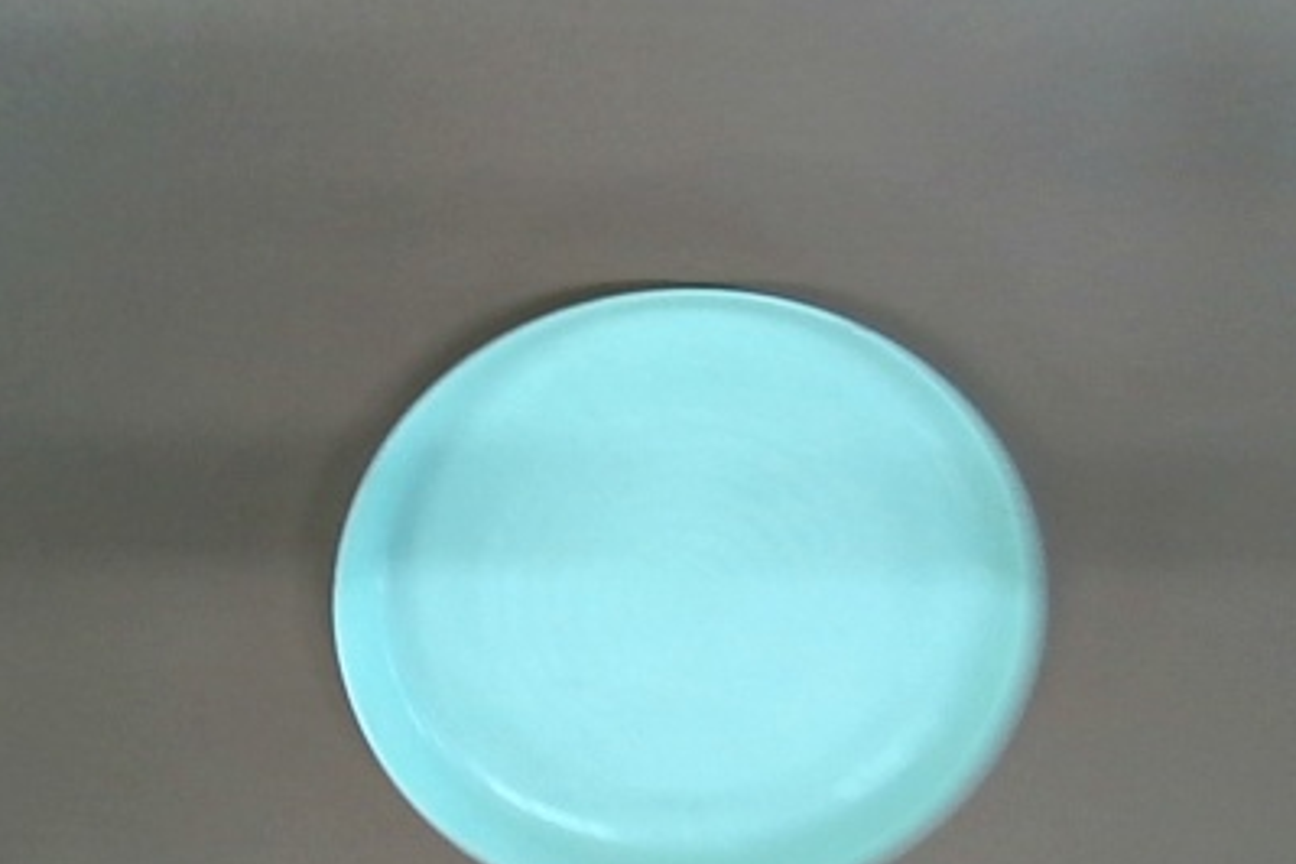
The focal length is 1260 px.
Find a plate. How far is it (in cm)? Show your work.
Position in the image: (690, 586)
Edges: (336, 602), (1044, 602)
Span in the image = 1044 - 336 = 708 px
Real span: about 19.4 cm
Distance = focal length * real span / span in the image = 1260 * 19.4 / 708 = 34.5 cm
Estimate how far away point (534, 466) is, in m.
0.333
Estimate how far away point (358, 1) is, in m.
0.292
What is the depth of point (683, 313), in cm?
31.9
